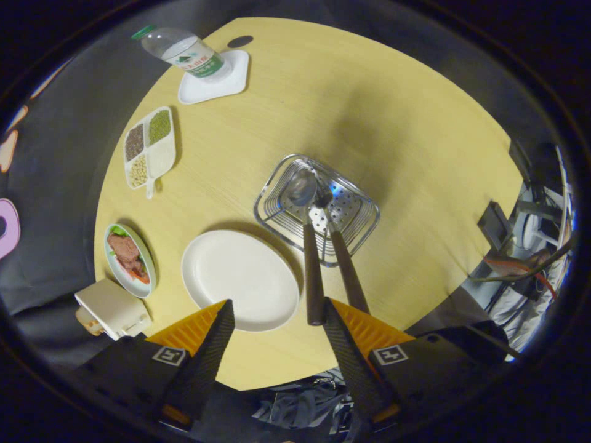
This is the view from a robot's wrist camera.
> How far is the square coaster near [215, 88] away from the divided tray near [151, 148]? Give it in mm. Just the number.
172
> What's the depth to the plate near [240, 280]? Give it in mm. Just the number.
297
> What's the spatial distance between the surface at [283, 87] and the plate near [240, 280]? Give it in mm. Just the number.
351
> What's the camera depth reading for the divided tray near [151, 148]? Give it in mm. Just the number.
282
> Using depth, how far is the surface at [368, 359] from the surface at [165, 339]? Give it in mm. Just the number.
103
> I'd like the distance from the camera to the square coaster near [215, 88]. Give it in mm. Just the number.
252
